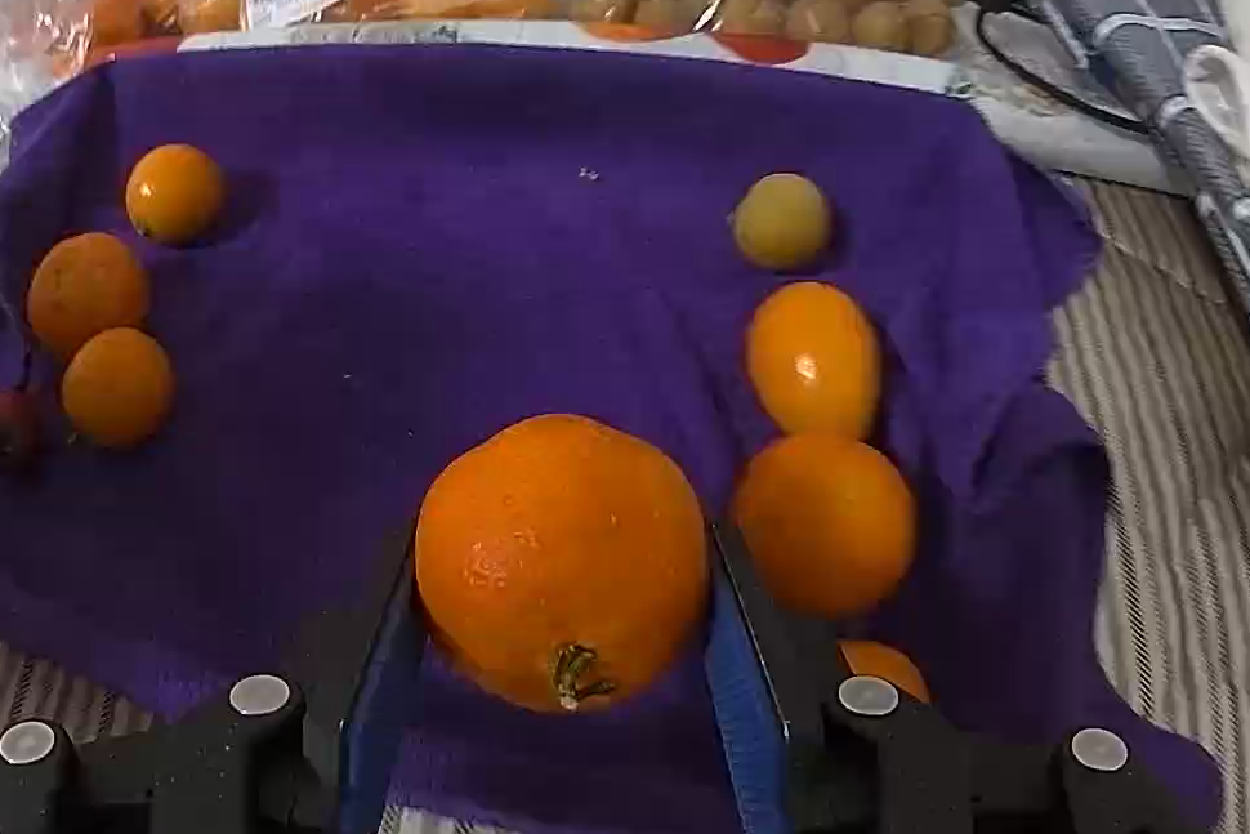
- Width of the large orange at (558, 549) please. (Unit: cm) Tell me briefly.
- I'd estimate 3.9 cm.
